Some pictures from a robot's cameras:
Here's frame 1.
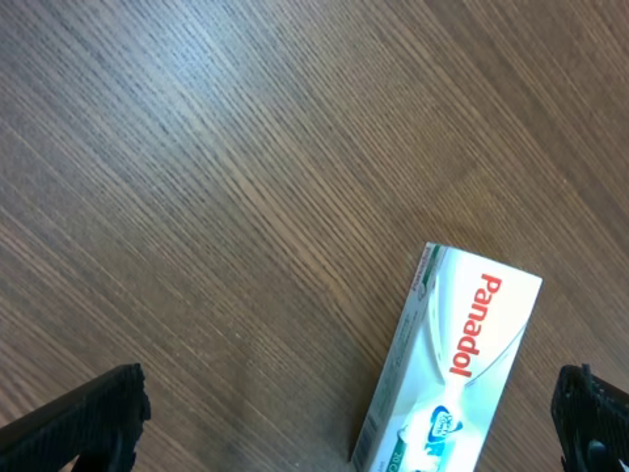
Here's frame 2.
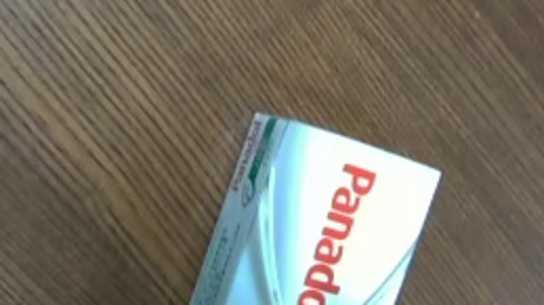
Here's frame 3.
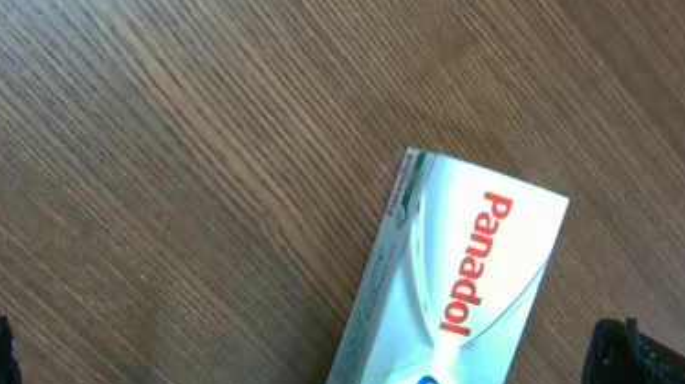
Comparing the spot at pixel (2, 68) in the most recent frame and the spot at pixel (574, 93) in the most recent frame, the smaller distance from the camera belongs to the spot at pixel (2, 68) in the most recent frame.
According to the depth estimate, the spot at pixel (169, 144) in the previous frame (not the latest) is 20.3 cm from the camera.
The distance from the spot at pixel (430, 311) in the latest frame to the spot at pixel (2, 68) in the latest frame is 15.5 cm.
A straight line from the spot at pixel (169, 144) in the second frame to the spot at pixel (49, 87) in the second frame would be 3.9 cm long.
